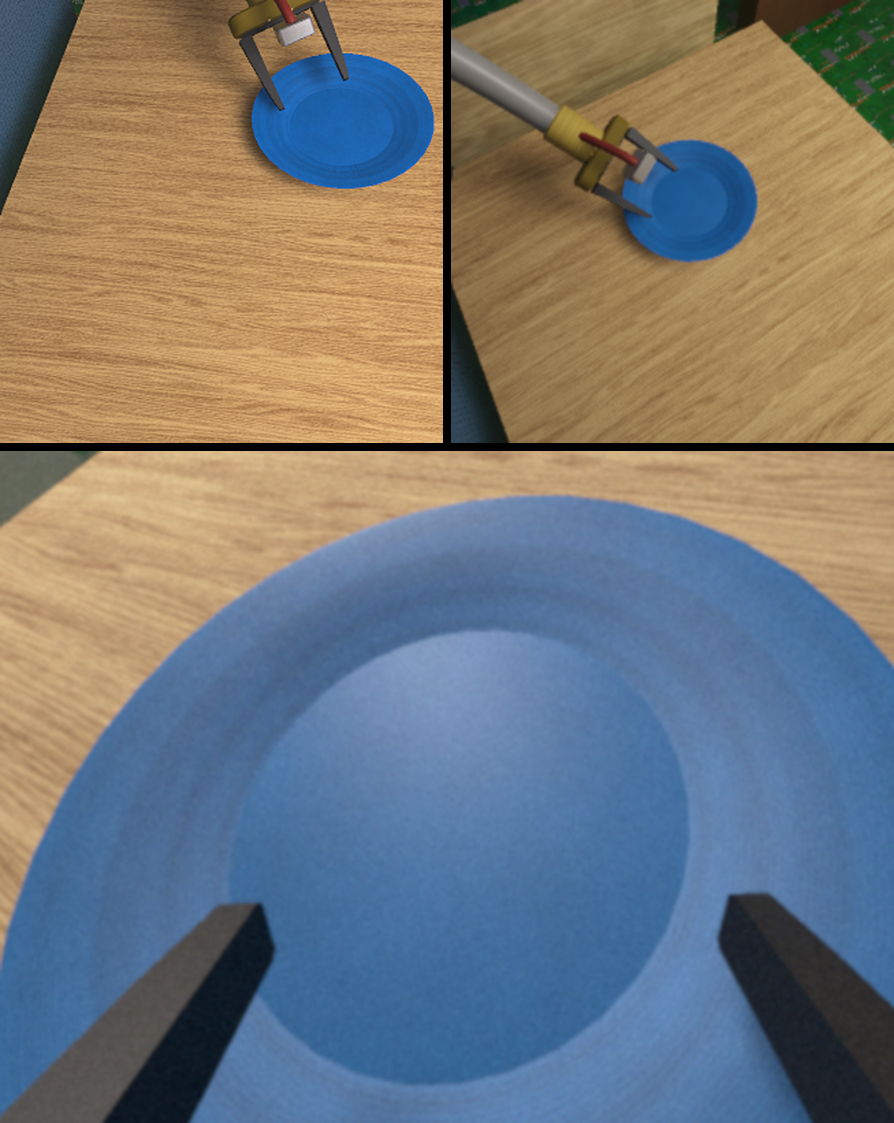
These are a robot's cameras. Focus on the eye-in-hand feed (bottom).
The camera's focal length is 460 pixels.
**Question:** How far are you from the plate? Measure from the fingertips. (in inches)
**Answer:** The gap is 1.2 inches.

